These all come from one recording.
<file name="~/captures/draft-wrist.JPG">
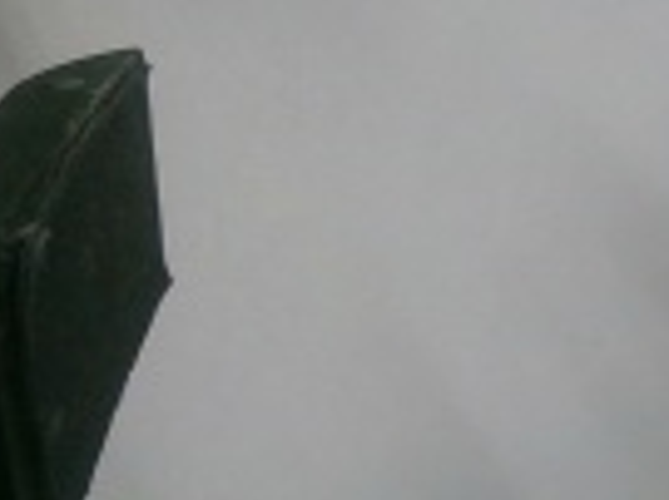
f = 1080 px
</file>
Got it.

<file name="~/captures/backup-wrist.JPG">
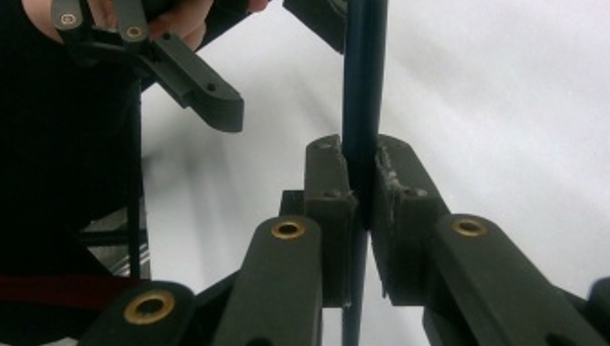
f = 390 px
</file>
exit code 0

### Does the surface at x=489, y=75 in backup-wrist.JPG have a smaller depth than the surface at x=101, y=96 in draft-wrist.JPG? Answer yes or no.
No

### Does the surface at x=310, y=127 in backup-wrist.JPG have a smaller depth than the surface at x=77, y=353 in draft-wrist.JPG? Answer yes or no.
No

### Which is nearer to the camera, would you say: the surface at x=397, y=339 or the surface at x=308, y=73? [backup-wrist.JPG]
The surface at x=397, y=339

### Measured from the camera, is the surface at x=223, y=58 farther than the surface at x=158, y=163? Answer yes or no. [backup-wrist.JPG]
Yes

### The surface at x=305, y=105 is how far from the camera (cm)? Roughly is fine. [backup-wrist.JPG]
Approximately 30 centimeters

